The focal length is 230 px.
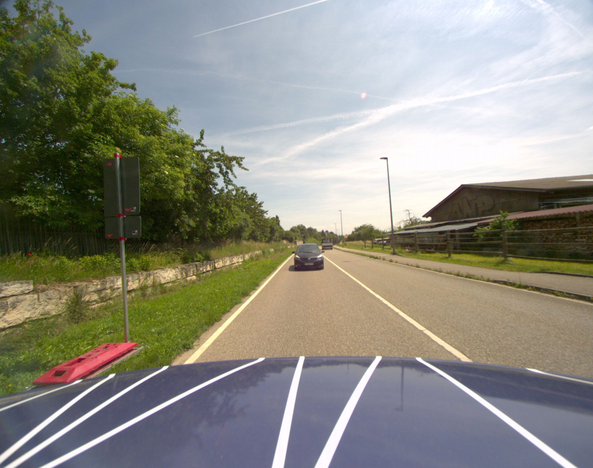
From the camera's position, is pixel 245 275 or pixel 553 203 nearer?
pixel 245 275

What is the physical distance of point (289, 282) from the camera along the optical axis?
976 centimetres

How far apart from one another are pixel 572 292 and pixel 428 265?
688 cm

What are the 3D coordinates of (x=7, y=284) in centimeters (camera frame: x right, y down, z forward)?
(-566, 99, 456)

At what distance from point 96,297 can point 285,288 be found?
17.3 ft

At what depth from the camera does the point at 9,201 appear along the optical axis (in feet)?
18.6

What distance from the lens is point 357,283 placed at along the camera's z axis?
8567 mm

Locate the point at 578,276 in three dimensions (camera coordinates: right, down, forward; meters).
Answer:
(8.04, 1.22, 6.23)

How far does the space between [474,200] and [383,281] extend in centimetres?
2163

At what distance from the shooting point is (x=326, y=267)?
570 inches

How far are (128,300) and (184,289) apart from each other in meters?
2.50

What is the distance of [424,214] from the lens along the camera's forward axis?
108 feet

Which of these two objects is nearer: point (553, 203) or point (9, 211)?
point (9, 211)

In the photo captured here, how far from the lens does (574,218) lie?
1017 centimetres

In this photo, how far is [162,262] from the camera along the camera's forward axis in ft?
28.7

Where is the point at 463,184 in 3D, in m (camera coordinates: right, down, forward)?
(18.01, -5.28, 24.27)

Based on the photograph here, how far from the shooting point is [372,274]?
10509mm

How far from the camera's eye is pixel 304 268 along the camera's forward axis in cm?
1392

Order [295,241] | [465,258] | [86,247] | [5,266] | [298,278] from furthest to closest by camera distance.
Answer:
[295,241] > [465,258] > [298,278] > [86,247] > [5,266]

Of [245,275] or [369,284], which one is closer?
[369,284]

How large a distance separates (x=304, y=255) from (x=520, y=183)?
22.9 m

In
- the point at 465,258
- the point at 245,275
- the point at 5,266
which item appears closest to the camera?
the point at 5,266

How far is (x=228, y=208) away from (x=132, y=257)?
5.56 meters
